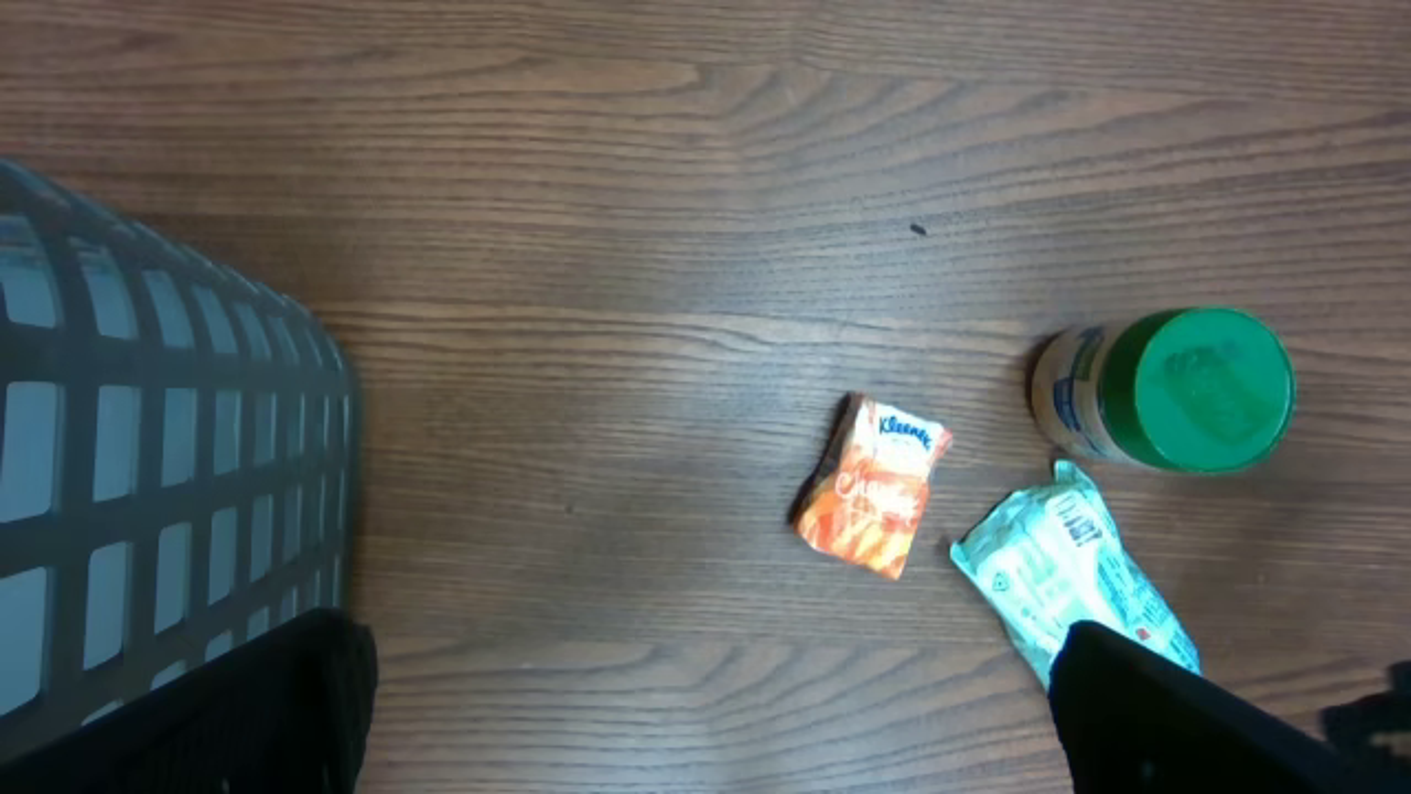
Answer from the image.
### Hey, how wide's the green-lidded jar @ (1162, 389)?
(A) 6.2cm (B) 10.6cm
(A)

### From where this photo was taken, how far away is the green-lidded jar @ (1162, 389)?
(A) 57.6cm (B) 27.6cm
(B)

